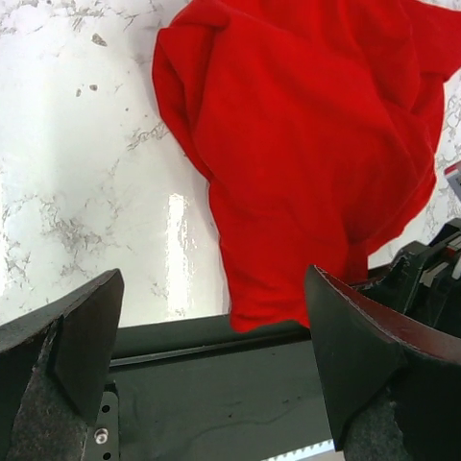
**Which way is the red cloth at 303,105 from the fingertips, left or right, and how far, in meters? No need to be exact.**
right by 0.07 meters

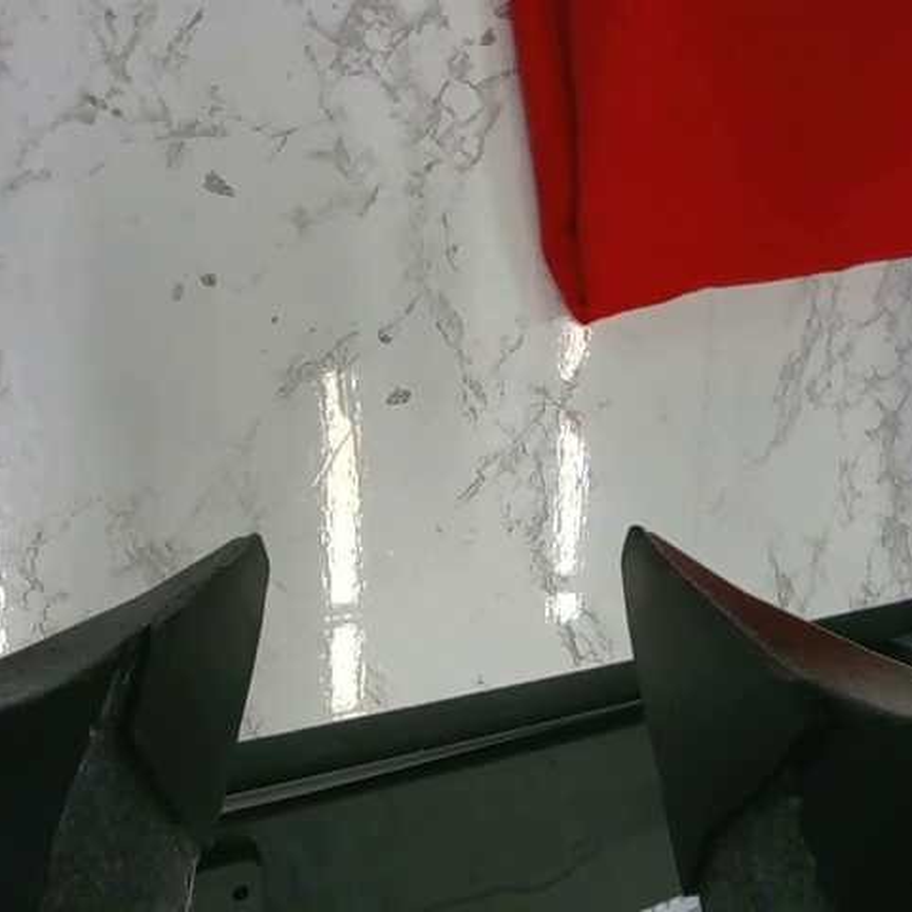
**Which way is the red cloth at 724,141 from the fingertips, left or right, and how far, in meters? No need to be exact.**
right by 0.13 meters

